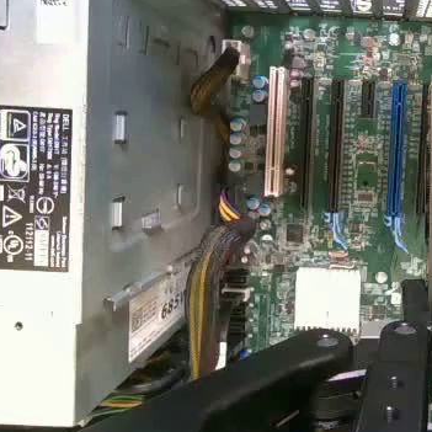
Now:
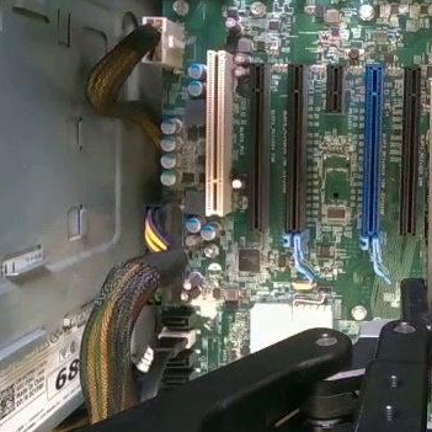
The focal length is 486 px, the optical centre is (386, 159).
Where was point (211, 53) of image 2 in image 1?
[273, 69]
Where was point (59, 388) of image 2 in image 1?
[163, 318]
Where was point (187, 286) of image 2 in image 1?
[247, 251]
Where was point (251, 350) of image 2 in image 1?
[295, 304]
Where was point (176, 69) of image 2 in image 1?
[243, 80]
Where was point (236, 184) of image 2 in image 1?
[289, 171]
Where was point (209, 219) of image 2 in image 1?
[265, 199]
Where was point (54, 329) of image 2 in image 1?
[163, 273]
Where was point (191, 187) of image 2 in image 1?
[251, 173]
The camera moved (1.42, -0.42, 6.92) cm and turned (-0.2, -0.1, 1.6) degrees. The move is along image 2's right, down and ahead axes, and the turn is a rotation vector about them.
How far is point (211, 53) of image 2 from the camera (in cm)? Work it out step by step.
Match in image 1: (273, 69)
Lens distortion: small
With the camera's turn undone = (273, 69) rotated by (0.2, 0.1, -1.6) degrees = (271, 70)
Parallax in x = 271 − 211 = 60 px
Pixels from centre = 271 − 386 = -115 px
Depth = (focal length × move right − pixels from centre × move ahead) / parallax = (486 × 1.42 − (-115) × 6.92) / 60 = (690.12 − (-795.8)) / 60 = 1485.92 / 60 = 24.8 cm
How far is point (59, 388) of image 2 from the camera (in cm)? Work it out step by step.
Match in image 1: (163, 318)
Lens distortion: too large to triangulate
Depth ≈ 19.7 cm
